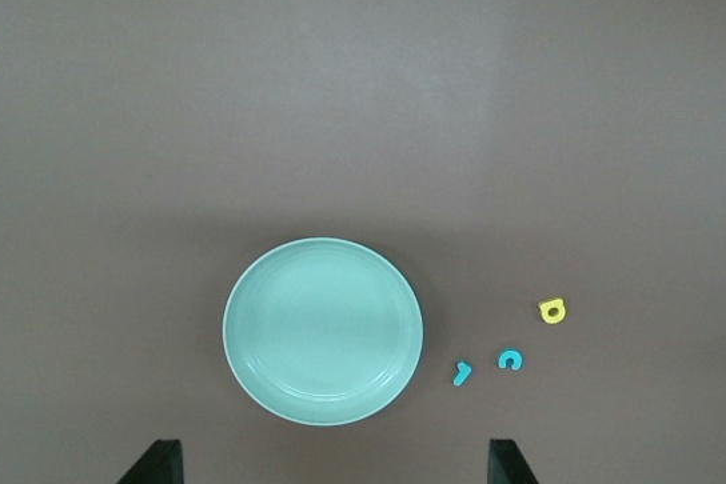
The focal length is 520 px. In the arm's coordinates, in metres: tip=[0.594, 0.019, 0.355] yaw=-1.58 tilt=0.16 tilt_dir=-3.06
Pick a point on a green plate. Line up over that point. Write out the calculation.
Green plate: pixel (324, 328)
Where the gripper would land: (353, 229)
Offset right in the picture ≈ -0.032 m
Offset up in the picture ≈ -0.103 m
Picture right, in the arm's axes = (cos(yaw), sin(yaw)) = (cos(-1.58), sin(-1.58)) = (-0.009, -1.000)
Picture up, in the arm's axes = (-sin(yaw), cos(yaw)) = (1.000, -0.009)
Move = offset right × picture right + offset up × picture up = -0.032 × (-0.009, -1.000) + (-0.103) × (1.000, -0.009) = (-0.103, 0.033) m
New position = tip + move = (0.594, 0.019) + (-0.103, 0.033) = (0.491, 0.052) m
Distance to move = √((-0.103)² + 0.033²) = 0.108 m
Lined up before the move (within 0.02 m)? 0.108 ≥ 0.02, so no
